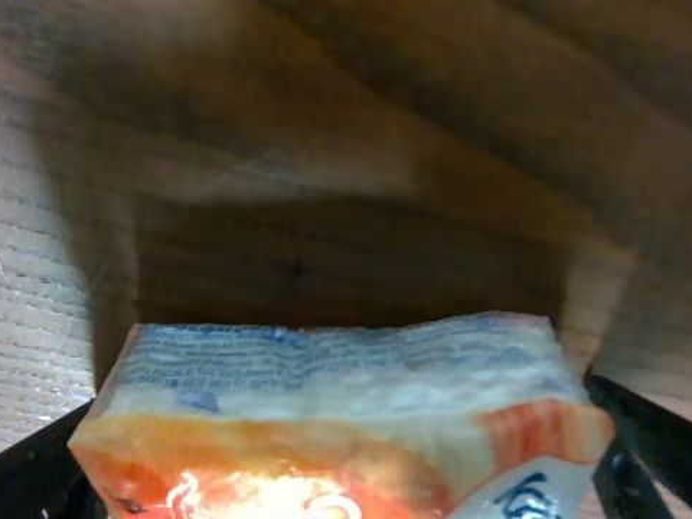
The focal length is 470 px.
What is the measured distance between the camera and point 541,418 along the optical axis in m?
0.06

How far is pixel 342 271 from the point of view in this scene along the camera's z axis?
0.264 ft

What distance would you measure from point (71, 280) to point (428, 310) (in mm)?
63

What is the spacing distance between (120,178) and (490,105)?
5.6cm

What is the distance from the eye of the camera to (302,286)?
82mm

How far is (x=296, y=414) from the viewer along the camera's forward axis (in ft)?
0.21

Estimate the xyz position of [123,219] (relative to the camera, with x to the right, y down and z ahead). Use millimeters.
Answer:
(-36, -6, 74)

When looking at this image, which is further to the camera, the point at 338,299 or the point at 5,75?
the point at 338,299

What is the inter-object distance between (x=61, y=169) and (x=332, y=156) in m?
0.04

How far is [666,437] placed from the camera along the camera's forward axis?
0.07 metres

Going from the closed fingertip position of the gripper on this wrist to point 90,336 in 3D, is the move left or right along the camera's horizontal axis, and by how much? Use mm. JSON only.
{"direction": "left", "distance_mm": 45}

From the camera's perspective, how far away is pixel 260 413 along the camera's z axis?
0.211ft

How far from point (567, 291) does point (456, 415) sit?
0.04m

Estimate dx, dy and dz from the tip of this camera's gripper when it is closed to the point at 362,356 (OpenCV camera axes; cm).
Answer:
(0.5, -1.9, -2.0)

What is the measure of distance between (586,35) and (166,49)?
57 millimetres

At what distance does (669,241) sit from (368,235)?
5.2 centimetres

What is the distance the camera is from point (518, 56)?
0.213 ft

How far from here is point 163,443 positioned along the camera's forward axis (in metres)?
0.06

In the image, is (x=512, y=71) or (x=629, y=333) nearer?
(x=512, y=71)

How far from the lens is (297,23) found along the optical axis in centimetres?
6.1

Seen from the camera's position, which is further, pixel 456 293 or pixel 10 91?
pixel 456 293

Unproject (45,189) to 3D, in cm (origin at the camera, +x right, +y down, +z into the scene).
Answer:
(-4.7, -1.1, 7.1)

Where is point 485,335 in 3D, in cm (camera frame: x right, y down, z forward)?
(2.3, 1.2, 7.8)

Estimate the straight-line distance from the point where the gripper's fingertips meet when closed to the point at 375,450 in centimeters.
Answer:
3.5
